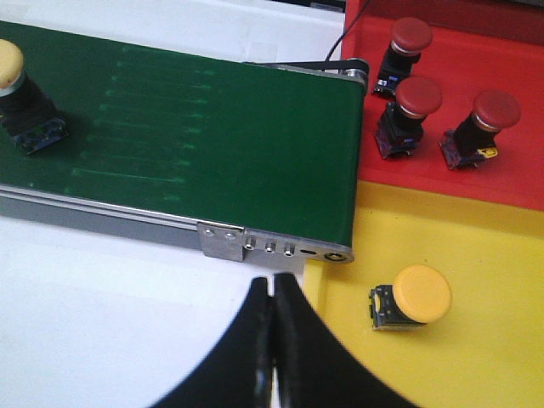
From which side should air be blown at the red tray at pixel (476, 183) to move it toward the photo's middle, left or right?
Right.
Is the horizontal gap from the red tray at pixel (476, 183) to the left edge bigger than half the image width?
Yes.
Does dragging the yellow tray at pixel (493, 341) leftward take it away from the middle of the image?
No.
